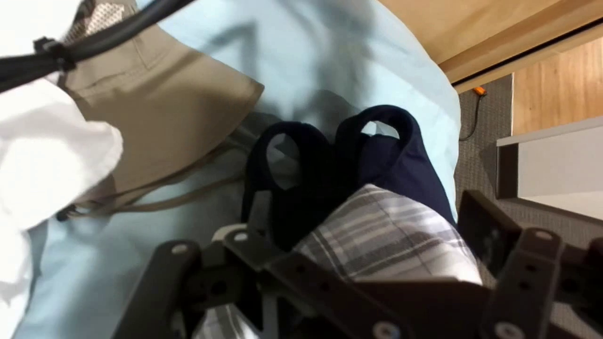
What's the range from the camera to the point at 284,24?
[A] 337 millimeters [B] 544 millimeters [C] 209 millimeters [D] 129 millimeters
A
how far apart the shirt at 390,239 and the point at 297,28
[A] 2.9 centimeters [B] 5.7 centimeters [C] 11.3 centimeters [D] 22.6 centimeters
D
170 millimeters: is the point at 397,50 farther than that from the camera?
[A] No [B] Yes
B
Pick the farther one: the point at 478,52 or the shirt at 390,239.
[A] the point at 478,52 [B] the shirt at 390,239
A
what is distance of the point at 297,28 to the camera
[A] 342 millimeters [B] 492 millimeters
A
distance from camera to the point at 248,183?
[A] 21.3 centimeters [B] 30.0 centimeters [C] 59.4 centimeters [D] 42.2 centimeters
B
